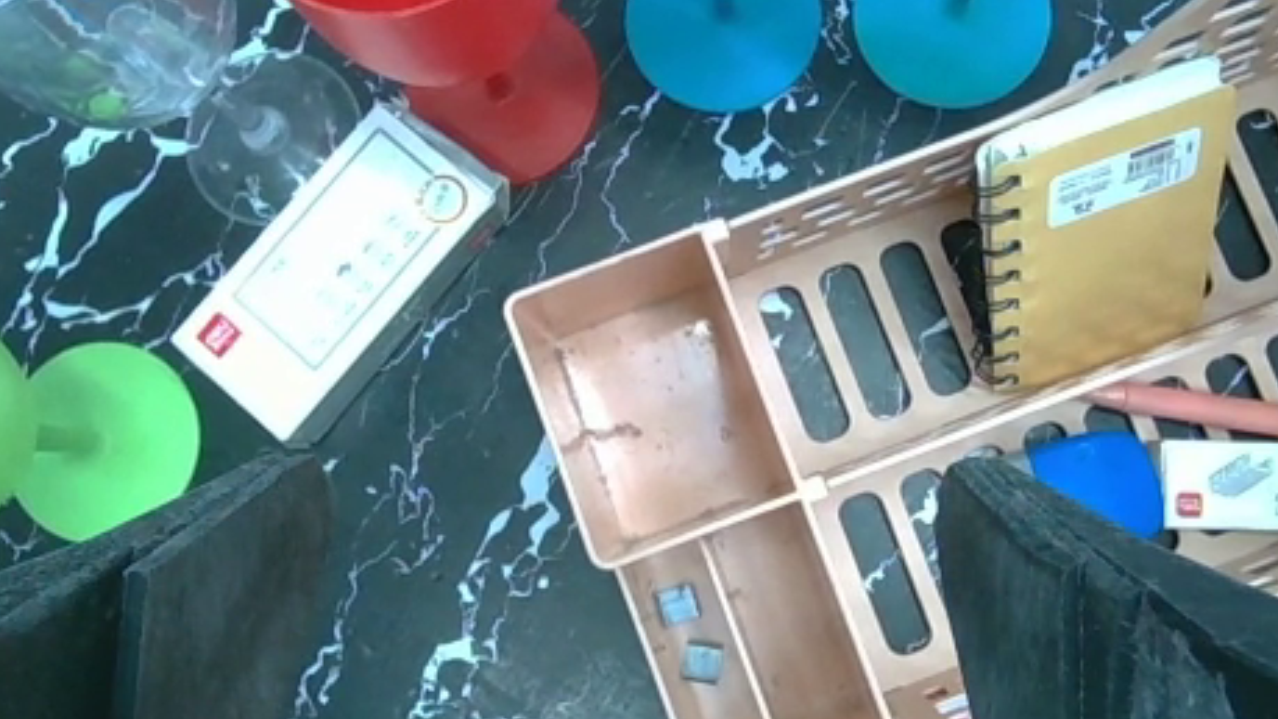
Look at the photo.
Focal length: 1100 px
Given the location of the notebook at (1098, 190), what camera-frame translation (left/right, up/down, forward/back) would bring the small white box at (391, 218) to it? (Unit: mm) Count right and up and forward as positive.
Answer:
228, 3, -42
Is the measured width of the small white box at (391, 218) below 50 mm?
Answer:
No.
